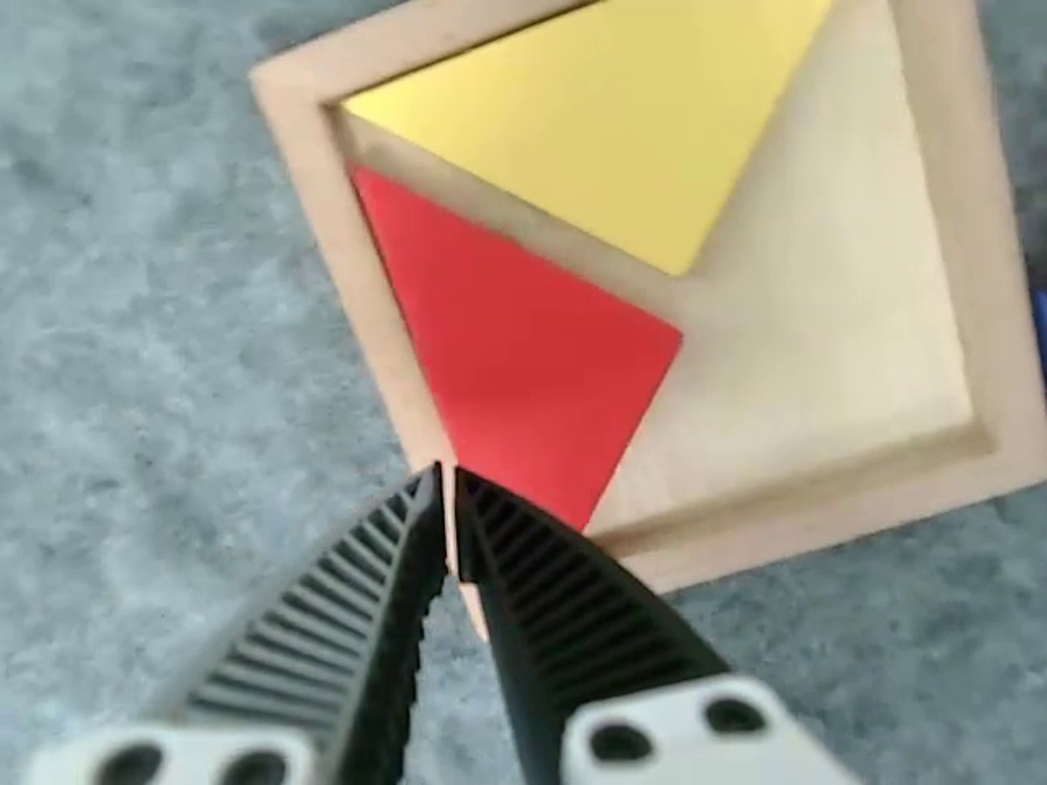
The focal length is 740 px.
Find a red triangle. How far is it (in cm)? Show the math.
Pixel: (525, 362)
Edges: (437, 408), (522, 247)
Span in pixels = √((522 - 437)² + (408 - 247)²) = 182 px
True span ≈ 3.6 cm
Distance = focal length × true span / span in pixels = 740 × 3.6 / 182 = 14.6 cm
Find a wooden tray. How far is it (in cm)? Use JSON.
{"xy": [311, 148], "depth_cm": 13.5}
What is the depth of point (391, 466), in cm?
15.8
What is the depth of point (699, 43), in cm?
12.7
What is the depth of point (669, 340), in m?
0.139
